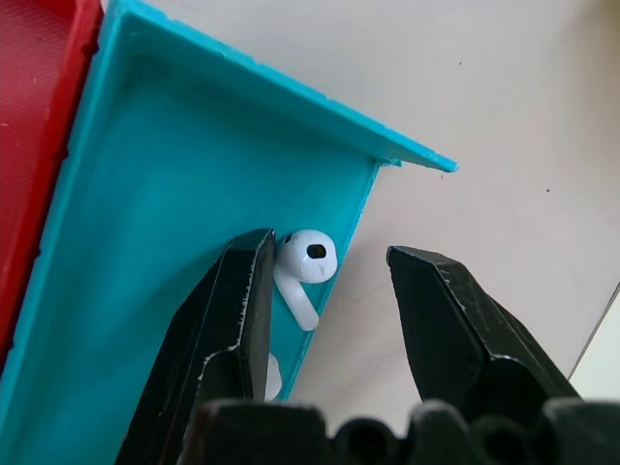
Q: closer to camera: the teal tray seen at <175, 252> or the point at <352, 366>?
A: teal tray seen at <175, 252>
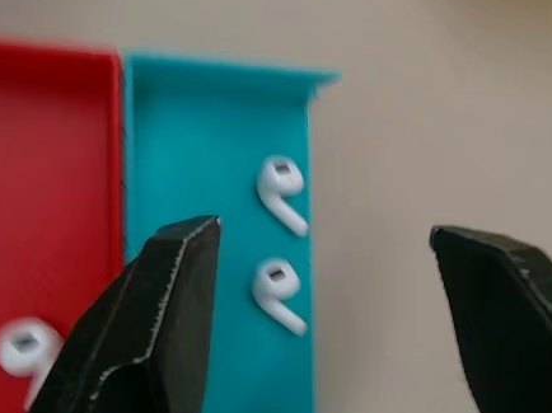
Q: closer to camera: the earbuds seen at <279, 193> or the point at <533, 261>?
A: point at <533, 261>
